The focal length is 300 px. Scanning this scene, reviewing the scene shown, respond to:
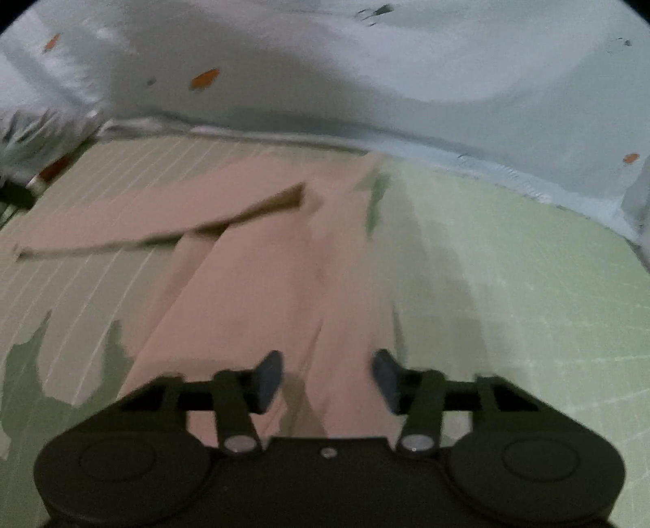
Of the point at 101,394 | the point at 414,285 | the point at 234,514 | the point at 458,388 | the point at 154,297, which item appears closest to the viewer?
the point at 234,514

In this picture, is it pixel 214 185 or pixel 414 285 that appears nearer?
pixel 414 285

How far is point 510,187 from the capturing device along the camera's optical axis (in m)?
0.436

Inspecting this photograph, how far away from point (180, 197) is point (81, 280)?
0.492ft

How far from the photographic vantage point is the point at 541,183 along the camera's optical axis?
0.440 m

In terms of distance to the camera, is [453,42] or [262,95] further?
[262,95]

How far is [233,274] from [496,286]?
235mm

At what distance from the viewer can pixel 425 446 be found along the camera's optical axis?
0.174ft

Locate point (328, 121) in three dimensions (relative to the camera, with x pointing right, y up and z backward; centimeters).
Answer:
(-0.4, 24.6, -41.9)

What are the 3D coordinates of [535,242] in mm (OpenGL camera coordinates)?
(266, 52, -330)

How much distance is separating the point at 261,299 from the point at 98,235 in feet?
0.724

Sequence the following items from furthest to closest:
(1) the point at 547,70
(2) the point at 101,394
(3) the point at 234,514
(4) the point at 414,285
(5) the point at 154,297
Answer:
(1) the point at 547,70 > (4) the point at 414,285 > (5) the point at 154,297 > (2) the point at 101,394 > (3) the point at 234,514

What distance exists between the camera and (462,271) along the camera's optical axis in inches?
10.62

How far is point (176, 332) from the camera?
17.2 centimetres

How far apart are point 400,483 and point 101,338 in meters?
0.226

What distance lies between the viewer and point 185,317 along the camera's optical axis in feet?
0.595

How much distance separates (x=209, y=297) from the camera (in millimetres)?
196

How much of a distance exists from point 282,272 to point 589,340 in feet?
1.009

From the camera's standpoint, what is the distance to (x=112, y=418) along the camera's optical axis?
0.053m

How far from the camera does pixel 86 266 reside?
0.222 meters

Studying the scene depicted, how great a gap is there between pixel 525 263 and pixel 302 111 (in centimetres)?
37.3

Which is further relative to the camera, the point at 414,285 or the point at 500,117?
the point at 500,117

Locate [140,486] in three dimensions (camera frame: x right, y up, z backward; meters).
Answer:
(-0.034, -0.036, -0.036)
